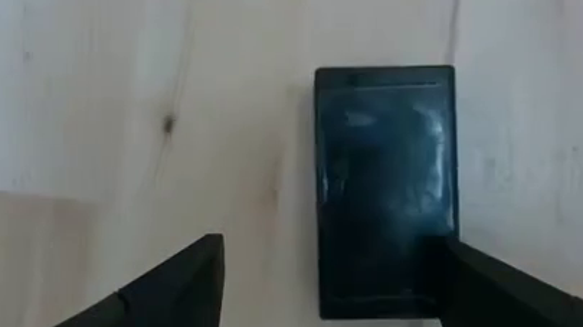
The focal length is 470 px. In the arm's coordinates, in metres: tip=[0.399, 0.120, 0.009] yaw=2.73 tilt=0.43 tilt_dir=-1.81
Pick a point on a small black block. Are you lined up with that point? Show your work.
Small black block: pixel (385, 187)
Where the gripper would land: (330, 254)
Offset right in the picture ≈ 0.012 m
Offset up in the picture ≈ 0.015 m
Picture right, in the arm's axes = (cos(yaw), sin(yaw)) = (cos(2.73), sin(2.73)) = (-0.916, 0.400)
Picture up, in the arm's axes = (-sin(yaw), cos(yaw)) = (-0.400, -0.916)
Move = offset right · picture right + offset up · picture up = 0.012 · (-0.916, 0.400) + 0.015 · (-0.400, -0.916) = (-0.017, -0.009) m
Goal = tip + move = (0.399, 0.120) + (-0.017, -0.009) = (0.382, 0.111) m
Distance to move = √((-0.017)² + (-0.009)²) = 0.019 m
Lined up (within 0.02 m)? 0.019 < 0.02, so yes
